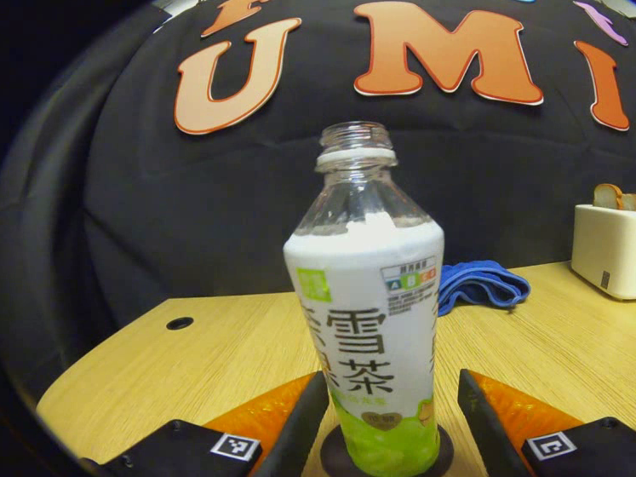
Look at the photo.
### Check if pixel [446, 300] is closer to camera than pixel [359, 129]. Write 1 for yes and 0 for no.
0

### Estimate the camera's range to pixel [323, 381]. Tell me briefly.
Close to 132 millimetres.

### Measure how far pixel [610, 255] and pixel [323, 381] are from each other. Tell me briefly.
Close to 452 millimetres.

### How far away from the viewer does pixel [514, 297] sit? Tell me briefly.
About 276 millimetres from the camera.

